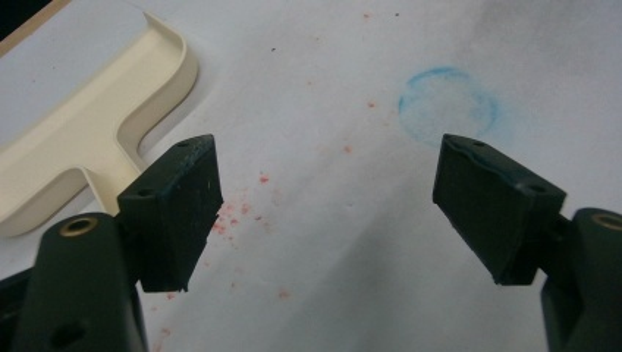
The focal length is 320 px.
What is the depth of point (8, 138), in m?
0.249
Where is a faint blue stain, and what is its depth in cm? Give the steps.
Position in the image: (448, 106)
Opposite edges: (400, 115), (490, 94)
Size in pixels = √((490 − 400)² + (115 − 94)²) = 92 px
True size ≈ 4.4 cm
Distance = focal length × true size / size in pixels = 320 × 4.4 / 92 = 15.3 cm
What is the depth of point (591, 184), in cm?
12.5
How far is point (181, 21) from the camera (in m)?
0.259
